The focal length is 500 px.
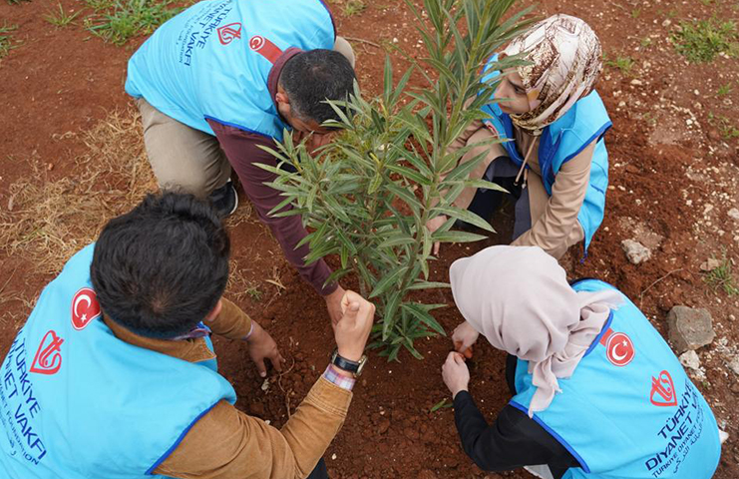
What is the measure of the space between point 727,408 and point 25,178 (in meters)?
3.79

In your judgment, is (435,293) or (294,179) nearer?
(294,179)

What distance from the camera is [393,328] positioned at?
2145mm

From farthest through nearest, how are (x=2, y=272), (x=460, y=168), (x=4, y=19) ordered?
1. (x=4, y=19)
2. (x=2, y=272)
3. (x=460, y=168)

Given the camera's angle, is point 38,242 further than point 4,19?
No

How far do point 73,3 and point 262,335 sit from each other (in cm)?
304

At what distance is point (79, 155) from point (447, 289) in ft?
7.51

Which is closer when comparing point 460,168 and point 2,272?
point 460,168

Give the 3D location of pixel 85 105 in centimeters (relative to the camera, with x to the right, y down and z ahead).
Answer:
(-178, -84, 315)

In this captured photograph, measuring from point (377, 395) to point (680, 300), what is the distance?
5.02 feet

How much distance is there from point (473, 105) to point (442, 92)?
0.27 ft

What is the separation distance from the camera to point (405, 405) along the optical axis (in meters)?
2.19

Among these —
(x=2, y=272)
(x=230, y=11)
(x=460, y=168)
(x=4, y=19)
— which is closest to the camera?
(x=460, y=168)

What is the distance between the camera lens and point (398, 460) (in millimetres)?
2090

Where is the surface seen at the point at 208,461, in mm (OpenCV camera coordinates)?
(-407, 562, 1276)

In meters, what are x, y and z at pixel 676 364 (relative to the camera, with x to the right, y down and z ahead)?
(1.01, 0.41, 1.65)

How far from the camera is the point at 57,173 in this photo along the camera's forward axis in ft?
9.65

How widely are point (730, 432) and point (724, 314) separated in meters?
0.56

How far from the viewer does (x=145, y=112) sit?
2557mm

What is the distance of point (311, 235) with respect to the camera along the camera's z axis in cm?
161

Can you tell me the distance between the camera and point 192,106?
7.52 ft

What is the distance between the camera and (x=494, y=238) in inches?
106

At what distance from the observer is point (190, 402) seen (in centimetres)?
128
